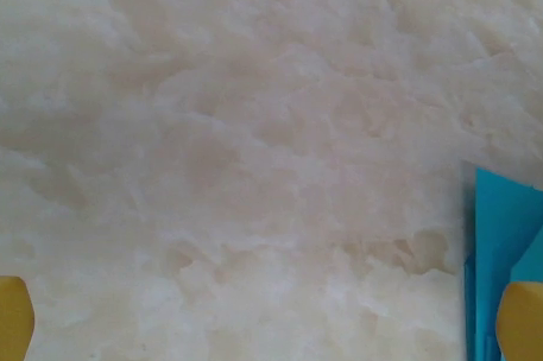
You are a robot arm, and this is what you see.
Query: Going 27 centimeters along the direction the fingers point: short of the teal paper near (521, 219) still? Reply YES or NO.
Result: NO
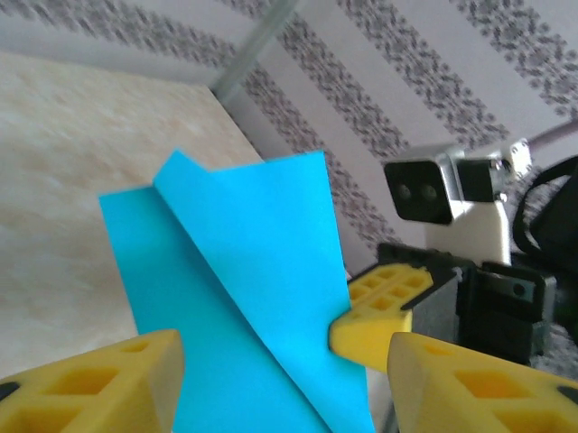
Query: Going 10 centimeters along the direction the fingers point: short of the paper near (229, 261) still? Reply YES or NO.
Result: NO
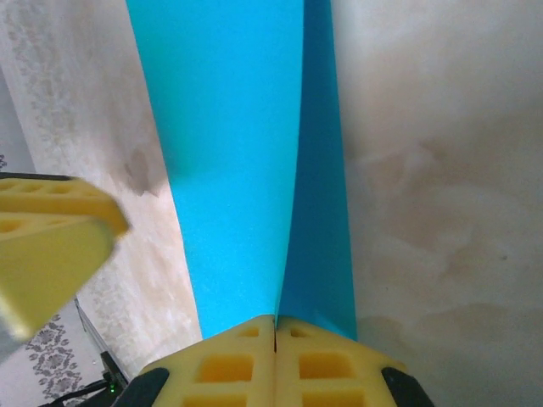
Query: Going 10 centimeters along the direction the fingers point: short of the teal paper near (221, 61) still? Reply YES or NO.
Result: NO
